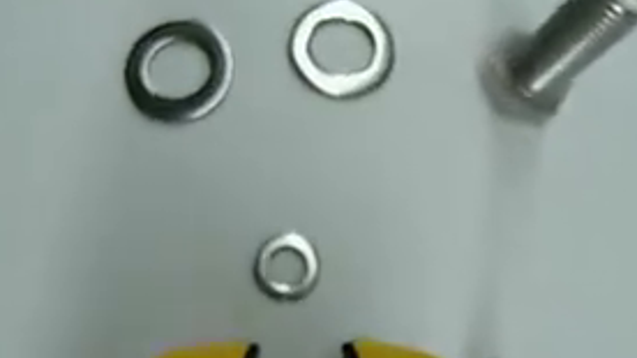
(1) Tell me which is smaller in real life, the small washer at (340, 86) or the inner washer at (282, 245).
Solution: The inner washer.
(2) Tell me if the inner washer at (282, 245) is up or down from the small washer at (340, 86) in this photo.
Solution: Down.
